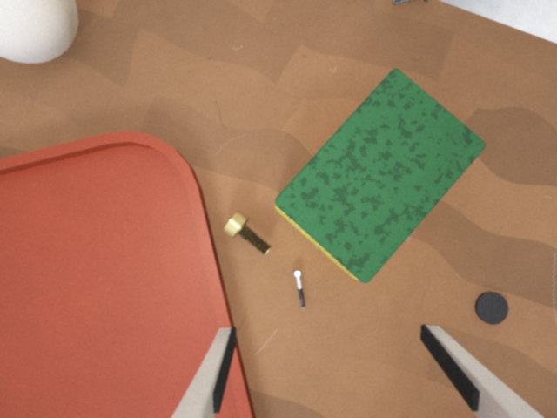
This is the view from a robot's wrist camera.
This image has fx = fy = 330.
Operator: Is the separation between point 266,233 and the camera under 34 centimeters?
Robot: yes
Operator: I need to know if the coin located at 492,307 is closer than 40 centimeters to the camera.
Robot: yes
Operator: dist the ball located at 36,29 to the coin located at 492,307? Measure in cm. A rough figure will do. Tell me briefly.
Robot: It's about 28 centimeters.
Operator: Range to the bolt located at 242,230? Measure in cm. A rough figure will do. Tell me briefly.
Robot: About 18 centimeters from the camera.
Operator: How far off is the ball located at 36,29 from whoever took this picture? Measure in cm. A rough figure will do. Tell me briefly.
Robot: Estimated at 16 centimeters.
